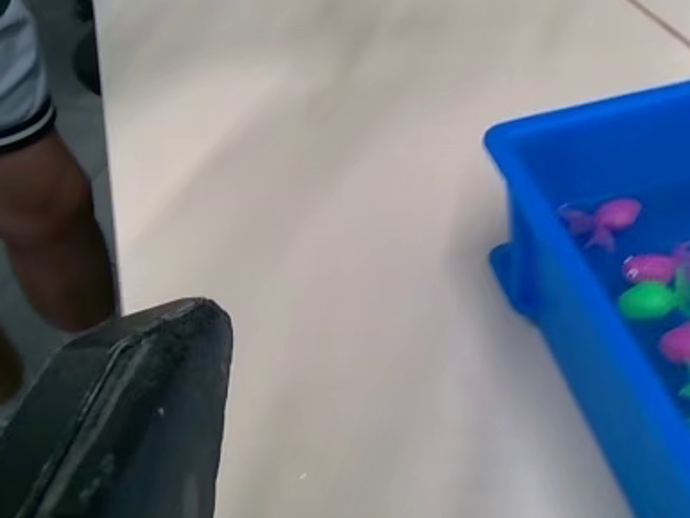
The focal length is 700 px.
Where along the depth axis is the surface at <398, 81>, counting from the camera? 19.4 inches
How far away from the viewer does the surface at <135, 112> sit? 20.4 inches
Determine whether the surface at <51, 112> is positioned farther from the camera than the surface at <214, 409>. yes
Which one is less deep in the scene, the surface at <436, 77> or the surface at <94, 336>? the surface at <94, 336>
